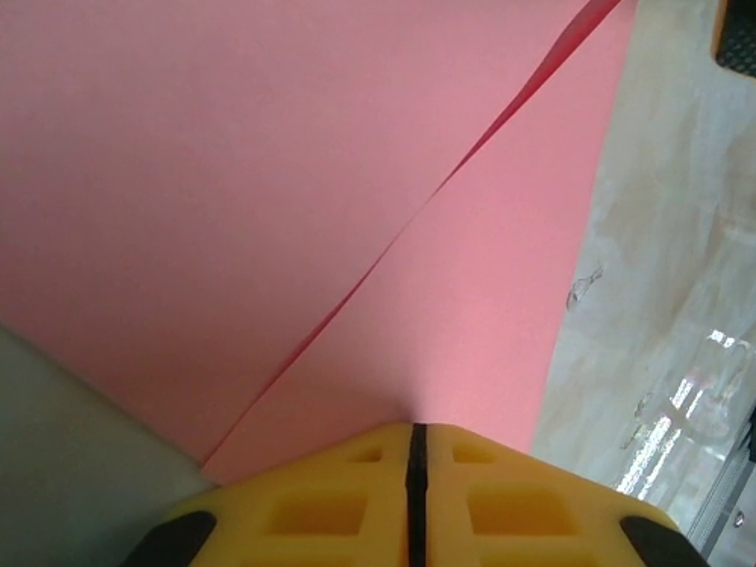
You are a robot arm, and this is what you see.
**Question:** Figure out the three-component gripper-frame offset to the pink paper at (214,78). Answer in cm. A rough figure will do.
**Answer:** left by 2 cm; up by 6 cm; back by 1 cm

